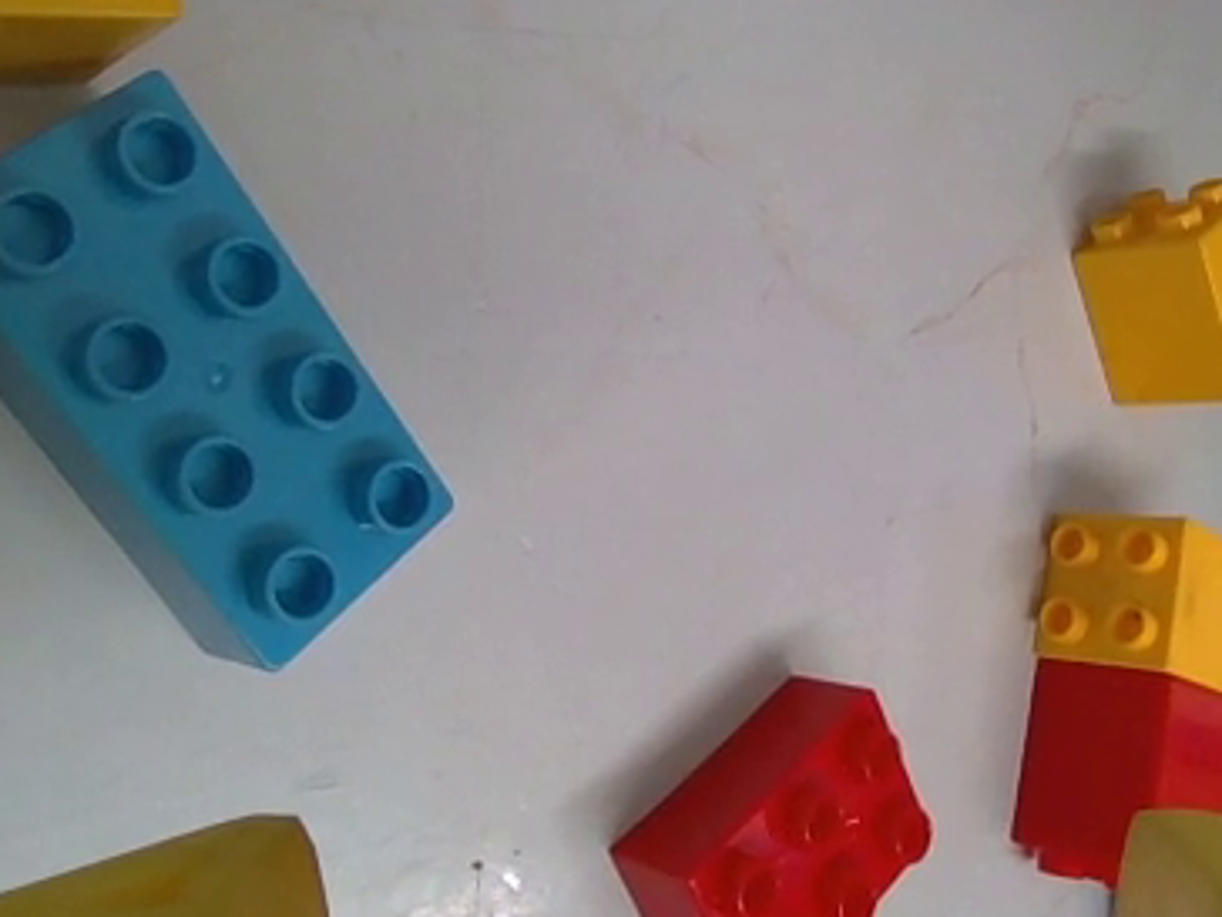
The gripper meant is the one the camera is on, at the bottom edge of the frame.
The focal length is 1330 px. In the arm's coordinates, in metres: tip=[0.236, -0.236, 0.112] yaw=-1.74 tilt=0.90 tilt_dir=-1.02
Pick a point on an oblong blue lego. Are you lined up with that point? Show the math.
Oblong blue lego: pixel (193, 367)
Spot straight below the gripper: (186, 731)
Gap right in the image ≈ -0.008 m
Gap up in the image ≈ 0.043 m
Image right, in the arm's axes = (cos(yaw), sin(yaw)) = (cos(-1.74), sin(-1.74)) = (-0.168, -0.986)
Image up, in the arm's axes = (-sin(yaw), cos(yaw)) = (0.986, -0.168)
Move = gap right · image right + gap up · image up = -0.008 · (-0.168, -0.986) + 0.043 · (0.986, -0.168) = (0.044, 0.001) m
Target = tip + move = (0.236, -0.236) + (0.044, 0.001) = (0.280, -0.235) m
Length of the move = √(0.044² + 0.001²) = 0.044 m
Lined up (within 0.02 m)? 0.044 ≥ 0.02, so no
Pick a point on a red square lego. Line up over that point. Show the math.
Red square lego: pixel (773, 848)
Spot straight below the gripper: (186, 731)
Gap right in the image ≈ 0.083 m
Gap up in the image ≈ -0.025 m
Image right, in the arm's axes = (cos(yaw), sin(yaw)) = (cos(-1.74), sin(-1.74)) = (-0.168, -0.986)
Image up, in the arm's axes = (-sin(yaw), cos(yaw)) = (0.986, -0.168)
Move = gap right · image right + gap up · image up = 0.083 · (-0.168, -0.986) + (-0.025) · (0.986, -0.168) = (-0.039, -0.078) m
Target = tip + move = (0.236, -0.236) + (-0.039, -0.078) = (0.197, -0.314) m
Length of the move = √((-0.039)² + (-0.078)²) = 0.087 m
Already lined up (within 0.02 m)? 0.087 ≥ 0.02, so no
